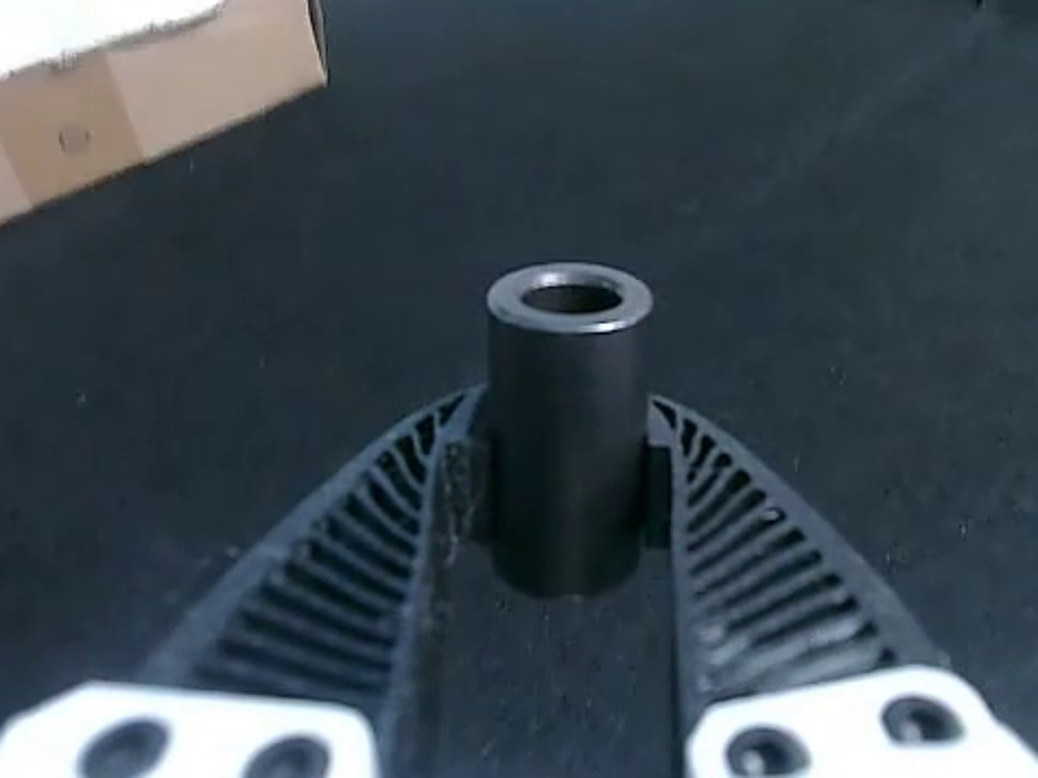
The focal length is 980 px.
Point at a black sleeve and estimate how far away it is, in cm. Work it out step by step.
Pixel: (569, 372)
Edges: (557, 596), (572, 262)
Span in the image = √((572 - 557)² + (596 - 262)²) = 334 px
Real span ≈ 4.2 cm
Depth = focal length × real span / span in the image = 980 × 4.2 / 334 = 12.3 cm
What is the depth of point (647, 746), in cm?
20.3
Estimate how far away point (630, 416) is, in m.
0.12
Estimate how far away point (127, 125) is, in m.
0.36
